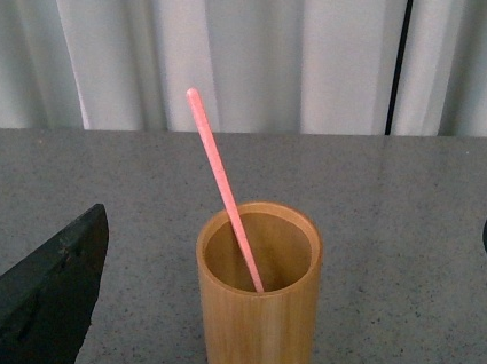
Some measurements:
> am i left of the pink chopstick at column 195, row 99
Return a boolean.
False
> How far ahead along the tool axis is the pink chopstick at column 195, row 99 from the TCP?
18.8 cm
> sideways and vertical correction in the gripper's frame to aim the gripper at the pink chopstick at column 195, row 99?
Left by 4.5 cm, then down by 7.0 cm
